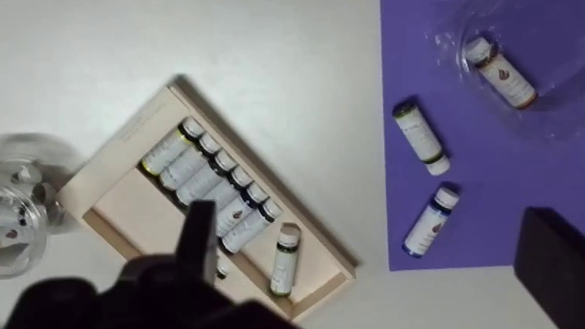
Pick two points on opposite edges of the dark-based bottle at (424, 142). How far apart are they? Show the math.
Physical size ≈ 8.4 cm
Opposite edges: (400, 104), (444, 173)
Size in pixels = √((444 − 400)² + (173 − 104)²) = 82 px
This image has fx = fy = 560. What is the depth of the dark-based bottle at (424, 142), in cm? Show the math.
Distance from the camera = focal length × physical size ÷ size in pixels = 560 × 8.4 ÷ 82 = 57.4 cm
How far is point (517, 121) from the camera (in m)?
0.557
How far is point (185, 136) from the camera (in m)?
0.569
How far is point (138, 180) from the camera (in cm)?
60.8
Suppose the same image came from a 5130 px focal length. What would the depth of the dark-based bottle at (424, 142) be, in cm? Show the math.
Distance from the camera = focal length × physical size ÷ size in pixels = 5130 × 8.4 ÷ 82 = 525.5 cm
